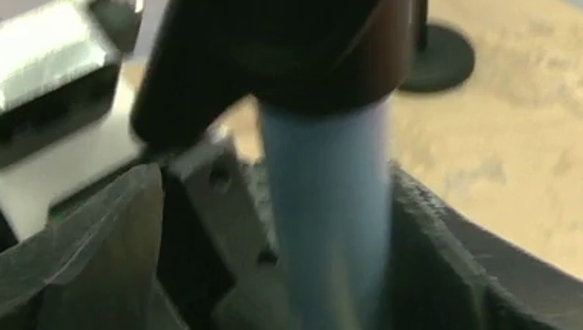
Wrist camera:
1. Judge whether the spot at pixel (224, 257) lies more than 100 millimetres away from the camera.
Yes
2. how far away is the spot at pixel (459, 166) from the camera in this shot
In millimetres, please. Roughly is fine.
599 millimetres or so.
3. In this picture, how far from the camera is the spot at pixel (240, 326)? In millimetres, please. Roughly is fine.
219 millimetres.
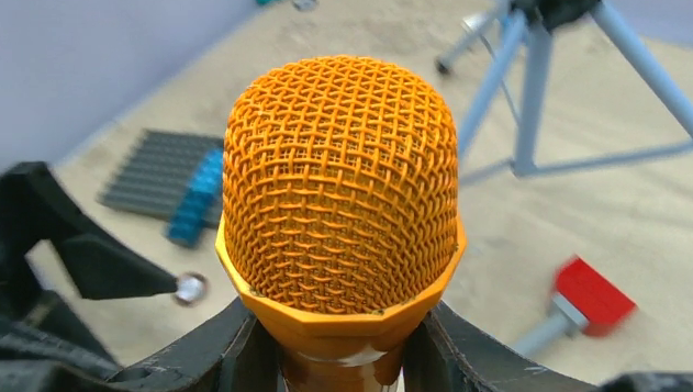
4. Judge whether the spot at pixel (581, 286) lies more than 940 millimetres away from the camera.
No
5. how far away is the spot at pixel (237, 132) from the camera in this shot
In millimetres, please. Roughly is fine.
82 millimetres or so.
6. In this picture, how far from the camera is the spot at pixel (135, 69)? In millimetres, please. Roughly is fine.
775 millimetres.
